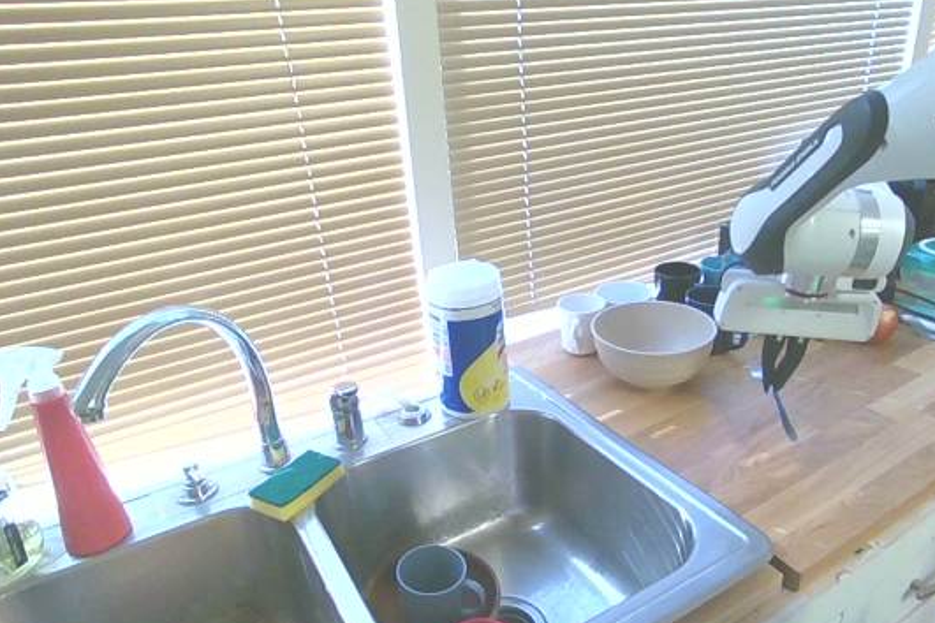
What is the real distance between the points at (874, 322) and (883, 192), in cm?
21.5
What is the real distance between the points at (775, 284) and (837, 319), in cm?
9.5
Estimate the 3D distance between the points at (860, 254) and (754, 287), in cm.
16.8
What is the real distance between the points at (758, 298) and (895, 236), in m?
0.199
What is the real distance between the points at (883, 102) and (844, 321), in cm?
38.9
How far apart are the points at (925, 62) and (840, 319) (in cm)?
40.9
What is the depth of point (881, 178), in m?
0.573
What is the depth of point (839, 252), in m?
0.702
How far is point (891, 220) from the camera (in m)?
0.694
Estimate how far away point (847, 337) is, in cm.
88.2
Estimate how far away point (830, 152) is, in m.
0.591
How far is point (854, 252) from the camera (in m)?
0.701
